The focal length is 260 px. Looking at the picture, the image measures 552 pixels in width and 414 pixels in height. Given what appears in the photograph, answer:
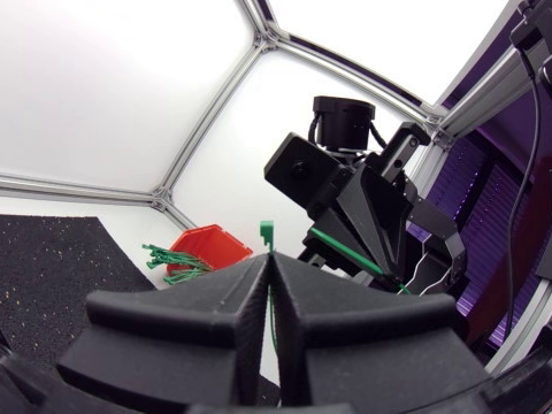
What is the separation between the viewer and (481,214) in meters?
1.998

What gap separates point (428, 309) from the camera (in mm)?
40

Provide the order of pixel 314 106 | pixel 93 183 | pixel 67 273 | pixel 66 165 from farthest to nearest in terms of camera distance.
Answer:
1. pixel 93 183
2. pixel 66 165
3. pixel 67 273
4. pixel 314 106

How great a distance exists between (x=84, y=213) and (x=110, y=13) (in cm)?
49.3

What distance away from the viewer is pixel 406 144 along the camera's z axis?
0.536ft

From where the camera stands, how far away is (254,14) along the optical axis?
67.4 centimetres

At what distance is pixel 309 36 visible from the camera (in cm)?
70.5

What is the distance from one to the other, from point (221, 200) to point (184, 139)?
0.870 ft

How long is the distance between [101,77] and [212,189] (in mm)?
534

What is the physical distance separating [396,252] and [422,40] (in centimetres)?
57.6

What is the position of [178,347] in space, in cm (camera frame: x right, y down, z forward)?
(-1.7, 2.5, 3.9)

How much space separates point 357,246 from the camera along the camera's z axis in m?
0.131

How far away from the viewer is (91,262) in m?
0.412

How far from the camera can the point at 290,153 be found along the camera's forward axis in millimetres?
195

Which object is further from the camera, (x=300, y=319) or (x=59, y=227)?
(x=59, y=227)

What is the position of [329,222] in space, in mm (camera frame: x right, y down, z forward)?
(34, 10, 164)

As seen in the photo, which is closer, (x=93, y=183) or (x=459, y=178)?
(x=93, y=183)

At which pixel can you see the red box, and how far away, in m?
(214,244), 0.747 m
